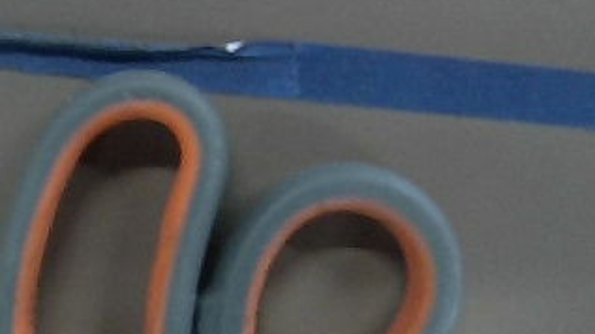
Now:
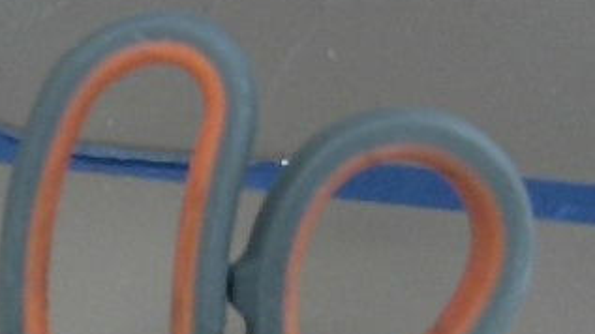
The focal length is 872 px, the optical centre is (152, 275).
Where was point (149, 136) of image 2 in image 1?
[30, 9]
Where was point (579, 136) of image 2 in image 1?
out of view
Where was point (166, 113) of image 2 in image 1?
out of view
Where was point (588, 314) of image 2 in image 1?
out of view
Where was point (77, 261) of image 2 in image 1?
out of view
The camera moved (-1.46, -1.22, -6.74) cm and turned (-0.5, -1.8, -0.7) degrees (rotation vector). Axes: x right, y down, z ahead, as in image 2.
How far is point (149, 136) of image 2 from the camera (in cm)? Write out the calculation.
Same point in image 1: (30, 9)
Lens distortion: small
Without the rotation = (30, 9) rotated by (0.5, 1.8, 0.7) degrees = (61, 0)
Shift in y = 0 - 136 = -136 px
Pixels from centre = 0 - 275 = -275 px
Depth = (focal length × move down - pixels from centre × move ahead) / shift = (872 × (-1.22) - (-275) × (-6.74)) / (-136) = (-1063.84 - 1853.5) / (-136) = -2917.34 / (-136) = 21.5 cm
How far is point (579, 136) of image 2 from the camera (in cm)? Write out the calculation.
Same point in image 1: out of view, so can't triangulate
Estimated depth ≈ 21.6 cm
